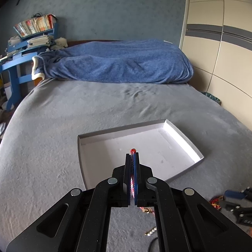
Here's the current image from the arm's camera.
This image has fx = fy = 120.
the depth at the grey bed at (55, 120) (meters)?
~0.395m
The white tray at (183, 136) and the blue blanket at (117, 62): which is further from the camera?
The blue blanket
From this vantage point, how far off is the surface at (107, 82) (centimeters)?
~85.4cm
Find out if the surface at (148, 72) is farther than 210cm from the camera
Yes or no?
No
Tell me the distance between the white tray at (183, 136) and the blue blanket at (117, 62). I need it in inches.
~30.0in
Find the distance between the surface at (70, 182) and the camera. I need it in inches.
~8.8in
